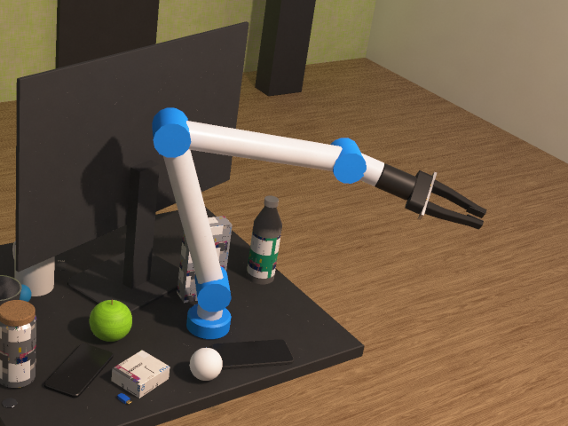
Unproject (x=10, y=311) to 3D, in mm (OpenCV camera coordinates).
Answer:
(-462, 166, 1613)

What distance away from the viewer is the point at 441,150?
4.527 metres

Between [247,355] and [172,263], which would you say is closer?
[247,355]

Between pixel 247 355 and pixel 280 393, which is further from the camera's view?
pixel 280 393

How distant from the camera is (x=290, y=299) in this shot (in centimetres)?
203.4

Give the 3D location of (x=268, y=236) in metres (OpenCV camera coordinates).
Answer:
(-0.033, 0.050, 2.015)

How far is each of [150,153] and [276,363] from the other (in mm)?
480

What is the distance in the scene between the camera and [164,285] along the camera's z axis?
199.7cm

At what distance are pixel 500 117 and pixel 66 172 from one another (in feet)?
11.559

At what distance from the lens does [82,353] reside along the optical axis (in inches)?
69.40

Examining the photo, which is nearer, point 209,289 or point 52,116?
point 52,116

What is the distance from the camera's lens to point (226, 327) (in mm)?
1876

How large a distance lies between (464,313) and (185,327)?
63.71 inches

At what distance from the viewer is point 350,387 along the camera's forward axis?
2841 millimetres

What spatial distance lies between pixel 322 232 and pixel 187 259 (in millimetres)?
1766

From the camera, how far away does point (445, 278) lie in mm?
3482

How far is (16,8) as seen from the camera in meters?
4.153

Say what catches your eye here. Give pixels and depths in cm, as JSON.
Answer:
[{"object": "jar", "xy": [17, 343], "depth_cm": 161.4}, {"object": "box", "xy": [140, 374], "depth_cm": 170.0}]
